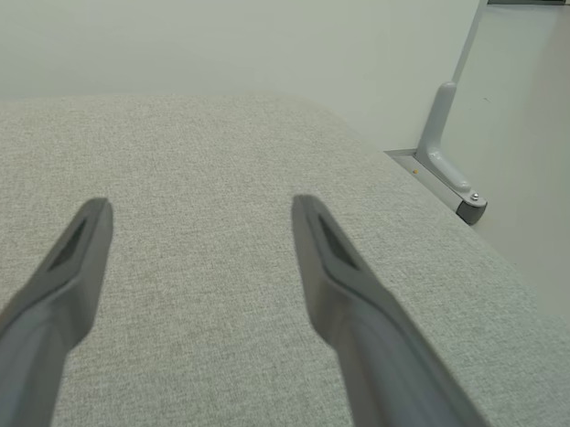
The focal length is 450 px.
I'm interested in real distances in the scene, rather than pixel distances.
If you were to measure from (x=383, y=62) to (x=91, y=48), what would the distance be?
0.566 metres

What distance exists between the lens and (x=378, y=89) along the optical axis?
964mm

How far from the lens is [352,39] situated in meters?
0.876

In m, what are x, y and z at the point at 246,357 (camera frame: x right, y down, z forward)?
(-0.019, 0.072, 0.233)

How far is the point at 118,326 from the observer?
8.89 inches

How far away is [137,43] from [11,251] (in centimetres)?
58.0

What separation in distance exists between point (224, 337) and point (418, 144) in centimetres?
95.0

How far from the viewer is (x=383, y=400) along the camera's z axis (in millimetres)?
70

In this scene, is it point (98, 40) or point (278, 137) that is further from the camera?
point (98, 40)

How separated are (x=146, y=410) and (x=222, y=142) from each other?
0.250 meters

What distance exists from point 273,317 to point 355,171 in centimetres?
18.8

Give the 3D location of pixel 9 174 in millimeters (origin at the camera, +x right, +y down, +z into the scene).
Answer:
(-200, -27, 299)

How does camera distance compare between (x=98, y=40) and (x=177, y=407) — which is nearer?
(x=177, y=407)

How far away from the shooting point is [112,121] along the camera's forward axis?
401 mm

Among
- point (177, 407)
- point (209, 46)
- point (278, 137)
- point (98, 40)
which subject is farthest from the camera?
point (209, 46)

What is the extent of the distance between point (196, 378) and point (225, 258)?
81 mm

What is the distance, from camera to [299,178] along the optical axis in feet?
1.222

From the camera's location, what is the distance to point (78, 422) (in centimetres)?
18.8

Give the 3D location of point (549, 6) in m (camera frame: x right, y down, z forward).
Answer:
(1.812, -1.441, 3.415)

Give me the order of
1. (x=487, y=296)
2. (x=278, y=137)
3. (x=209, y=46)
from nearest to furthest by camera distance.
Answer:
(x=487, y=296) → (x=278, y=137) → (x=209, y=46)

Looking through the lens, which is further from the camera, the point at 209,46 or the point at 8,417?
the point at 209,46

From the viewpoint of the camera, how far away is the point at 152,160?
1.148 feet

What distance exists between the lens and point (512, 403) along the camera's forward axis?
0.253m
